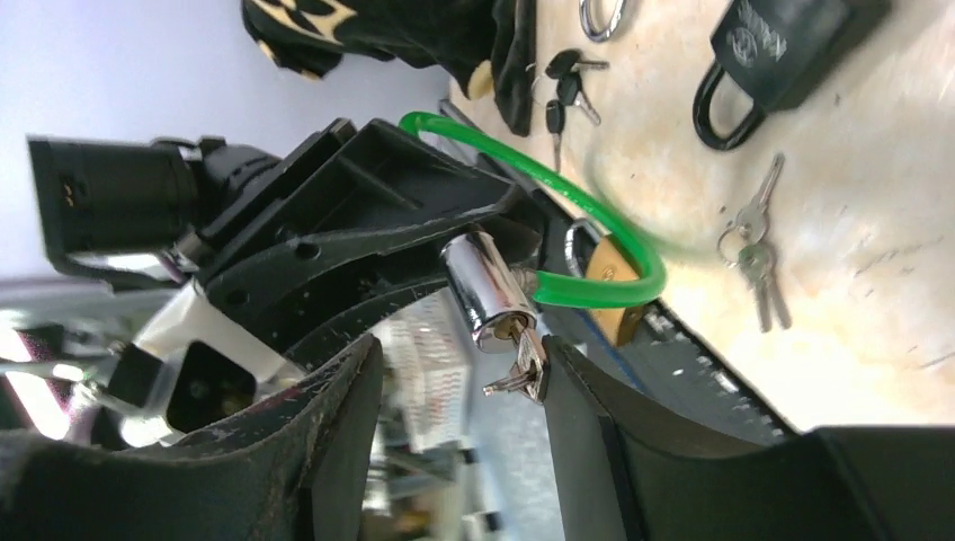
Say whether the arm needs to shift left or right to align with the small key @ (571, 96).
The lateral correction needed for the small key @ (571, 96) is to the right.
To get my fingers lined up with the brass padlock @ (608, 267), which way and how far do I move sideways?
The sideways correction needed to align the end effector with the brass padlock @ (608, 267) is 9.6 cm right.
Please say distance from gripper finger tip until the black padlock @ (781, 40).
The distance separating the black padlock @ (781, 40) from the fingertips is 16.9 cm.
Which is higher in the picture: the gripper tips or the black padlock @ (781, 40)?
In the picture, the black padlock @ (781, 40) appears higher than the gripper tips.
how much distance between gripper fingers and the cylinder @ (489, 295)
From the end effector fingertips to the cylinder @ (489, 295) it is 1.6 cm.
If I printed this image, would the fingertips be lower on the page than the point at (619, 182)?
Yes.
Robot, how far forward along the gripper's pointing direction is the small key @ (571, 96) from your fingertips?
Along the tool axis, the small key @ (571, 96) sits beyond the tool tip by 27.1 cm.
